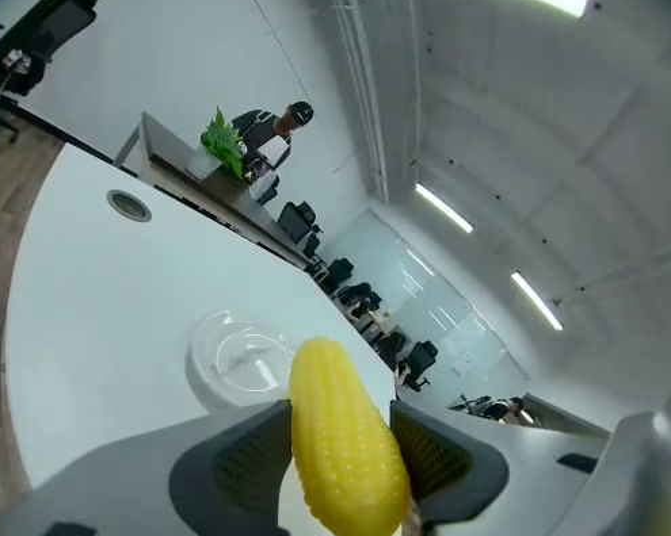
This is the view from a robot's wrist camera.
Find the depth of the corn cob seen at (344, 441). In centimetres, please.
The corn cob seen at (344, 441) sits about 7.2 cm away.
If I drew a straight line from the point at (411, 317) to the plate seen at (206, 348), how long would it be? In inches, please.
158.7 in or so.
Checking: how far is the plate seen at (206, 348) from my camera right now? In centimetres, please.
Roughly 14.6 cm.
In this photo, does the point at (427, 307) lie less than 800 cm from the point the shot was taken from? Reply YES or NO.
YES
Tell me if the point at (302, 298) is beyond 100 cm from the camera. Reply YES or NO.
NO
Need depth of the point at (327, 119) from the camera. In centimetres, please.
It's roughly 284.5 cm from the lens.
